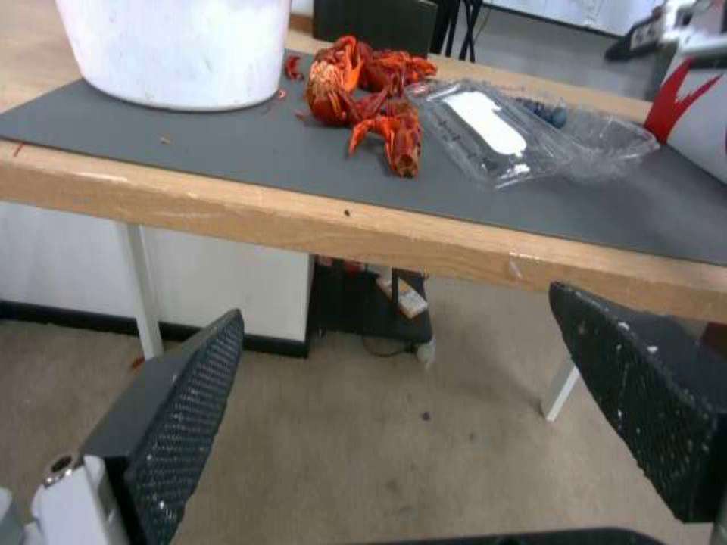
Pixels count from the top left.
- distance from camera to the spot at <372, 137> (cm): 35.3
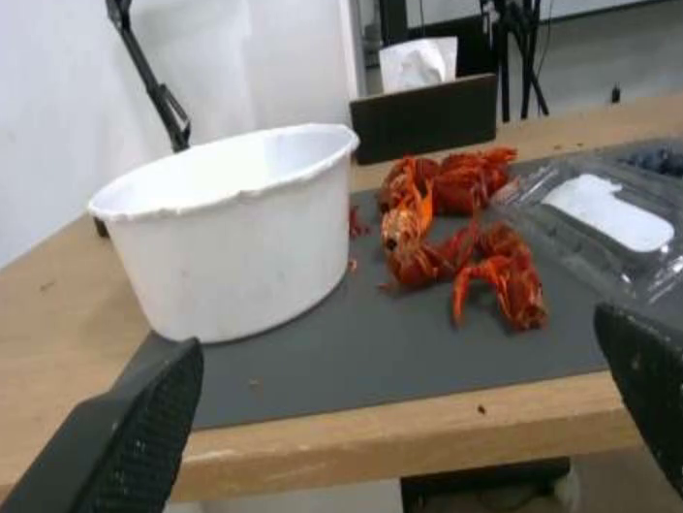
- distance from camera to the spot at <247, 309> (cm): 36.0
